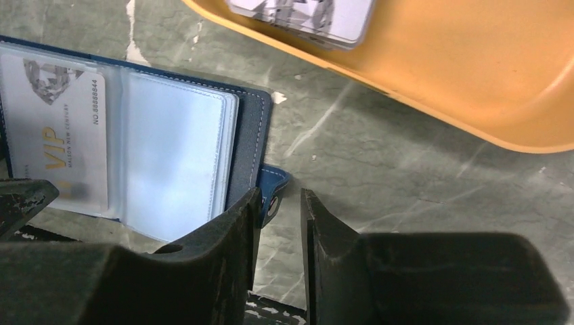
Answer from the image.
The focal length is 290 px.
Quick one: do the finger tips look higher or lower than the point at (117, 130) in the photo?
Lower
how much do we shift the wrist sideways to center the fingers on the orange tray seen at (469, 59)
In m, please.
0.089 metres to the right
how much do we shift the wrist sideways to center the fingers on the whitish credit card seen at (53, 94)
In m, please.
0.125 metres to the left
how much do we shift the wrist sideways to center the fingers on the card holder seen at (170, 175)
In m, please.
0.065 metres to the left
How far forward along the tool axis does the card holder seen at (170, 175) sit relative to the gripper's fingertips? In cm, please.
About 2.1 centimetres
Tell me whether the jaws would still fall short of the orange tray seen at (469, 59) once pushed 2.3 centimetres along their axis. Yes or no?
Yes
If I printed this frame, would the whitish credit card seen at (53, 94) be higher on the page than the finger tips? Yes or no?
Yes
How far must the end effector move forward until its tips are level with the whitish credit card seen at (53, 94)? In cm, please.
About 4.8 centimetres
